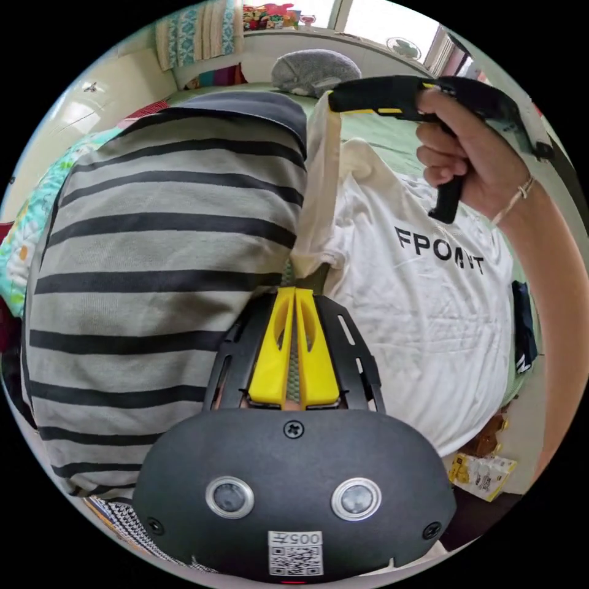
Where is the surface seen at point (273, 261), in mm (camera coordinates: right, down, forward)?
(-19, -28, 131)

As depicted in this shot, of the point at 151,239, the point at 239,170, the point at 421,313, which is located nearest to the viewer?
the point at 151,239

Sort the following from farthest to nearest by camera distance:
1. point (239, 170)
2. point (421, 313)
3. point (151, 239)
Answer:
point (421, 313), point (239, 170), point (151, 239)

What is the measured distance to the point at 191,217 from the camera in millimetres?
92

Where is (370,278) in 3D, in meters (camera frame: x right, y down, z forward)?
(0.113, -0.030, 0.252)

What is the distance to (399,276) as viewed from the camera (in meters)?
0.26

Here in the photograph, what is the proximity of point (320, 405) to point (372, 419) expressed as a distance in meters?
0.02

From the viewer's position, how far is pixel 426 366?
231 millimetres

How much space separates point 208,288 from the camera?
0.10m

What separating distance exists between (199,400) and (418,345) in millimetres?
305

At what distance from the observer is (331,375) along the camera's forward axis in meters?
0.07

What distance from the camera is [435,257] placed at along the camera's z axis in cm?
27.9

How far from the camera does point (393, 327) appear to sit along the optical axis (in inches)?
9.42

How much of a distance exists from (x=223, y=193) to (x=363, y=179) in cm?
31.3

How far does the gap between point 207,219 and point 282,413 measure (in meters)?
0.11

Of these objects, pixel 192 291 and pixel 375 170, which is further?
pixel 375 170

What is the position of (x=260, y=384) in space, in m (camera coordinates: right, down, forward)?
(-0.016, 0.036, 0.065)

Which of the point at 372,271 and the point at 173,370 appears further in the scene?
the point at 372,271

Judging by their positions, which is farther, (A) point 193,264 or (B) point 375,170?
(B) point 375,170

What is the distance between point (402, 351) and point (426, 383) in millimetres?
85

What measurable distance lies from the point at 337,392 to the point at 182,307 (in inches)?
3.79

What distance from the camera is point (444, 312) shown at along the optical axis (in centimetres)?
25.4

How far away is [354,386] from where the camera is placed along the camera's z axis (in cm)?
6.5
